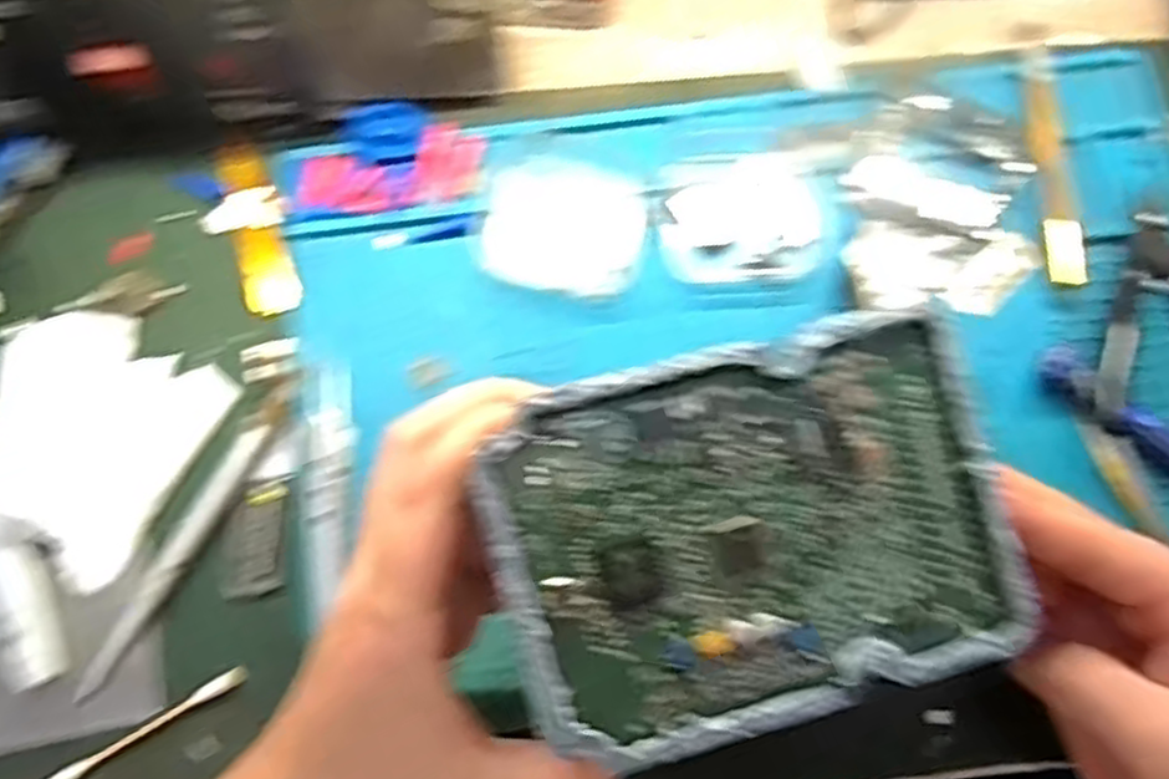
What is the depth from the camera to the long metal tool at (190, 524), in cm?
33.8
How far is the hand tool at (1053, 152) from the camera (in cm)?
38.6
